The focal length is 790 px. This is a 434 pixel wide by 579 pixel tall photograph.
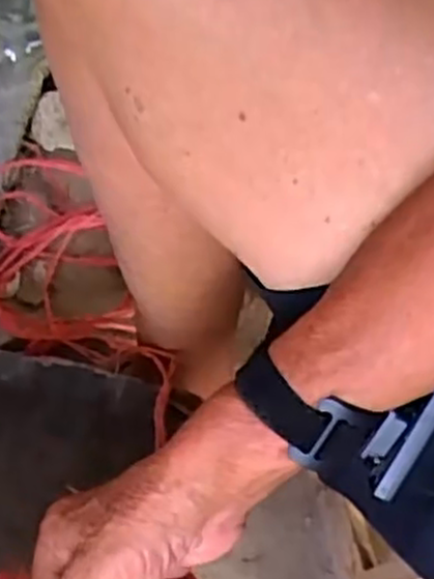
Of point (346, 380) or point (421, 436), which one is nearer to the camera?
point (346, 380)

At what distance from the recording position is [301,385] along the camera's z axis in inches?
13.45

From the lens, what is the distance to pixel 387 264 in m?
0.334

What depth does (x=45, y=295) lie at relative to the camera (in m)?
0.803

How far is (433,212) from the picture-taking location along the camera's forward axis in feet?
1.071

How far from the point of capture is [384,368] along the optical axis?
33.4cm

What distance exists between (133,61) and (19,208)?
0.534 metres

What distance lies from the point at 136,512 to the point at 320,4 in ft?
0.761

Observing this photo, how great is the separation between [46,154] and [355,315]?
0.624m

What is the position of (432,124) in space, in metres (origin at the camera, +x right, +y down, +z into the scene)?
(0.089, -0.067, 0.356)

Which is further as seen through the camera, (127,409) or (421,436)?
(127,409)

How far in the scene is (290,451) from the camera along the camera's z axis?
1.154 feet

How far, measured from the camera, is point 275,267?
40.2 cm

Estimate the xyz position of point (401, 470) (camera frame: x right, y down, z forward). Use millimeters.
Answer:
(85, 85, 375)

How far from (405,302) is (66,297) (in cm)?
56.4

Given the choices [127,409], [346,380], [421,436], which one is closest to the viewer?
[346,380]

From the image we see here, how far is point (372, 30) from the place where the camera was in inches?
13.54

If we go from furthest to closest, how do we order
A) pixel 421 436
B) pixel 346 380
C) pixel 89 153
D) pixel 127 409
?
pixel 127 409 > pixel 89 153 > pixel 421 436 > pixel 346 380

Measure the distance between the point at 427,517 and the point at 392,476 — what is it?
3.3 centimetres

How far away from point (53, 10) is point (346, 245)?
174 mm

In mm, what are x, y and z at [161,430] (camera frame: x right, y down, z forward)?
(-37, 95, 523)

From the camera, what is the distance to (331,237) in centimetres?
38.0

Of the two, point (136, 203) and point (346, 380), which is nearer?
point (346, 380)
